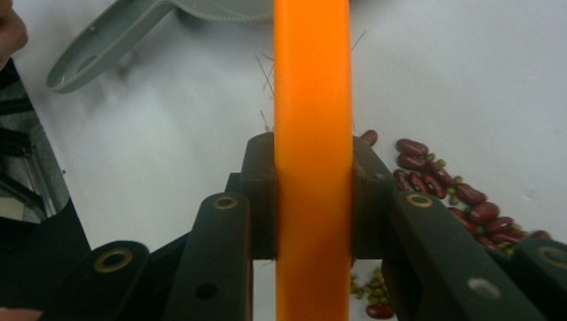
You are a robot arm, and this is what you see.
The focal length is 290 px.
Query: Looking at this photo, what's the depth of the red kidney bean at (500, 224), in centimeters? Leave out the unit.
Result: 14.1
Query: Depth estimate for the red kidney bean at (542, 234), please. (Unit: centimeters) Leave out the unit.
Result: 13.6
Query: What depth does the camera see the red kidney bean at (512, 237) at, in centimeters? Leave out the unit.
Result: 13.9
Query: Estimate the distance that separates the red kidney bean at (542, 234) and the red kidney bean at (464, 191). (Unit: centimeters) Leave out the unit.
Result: 3.6
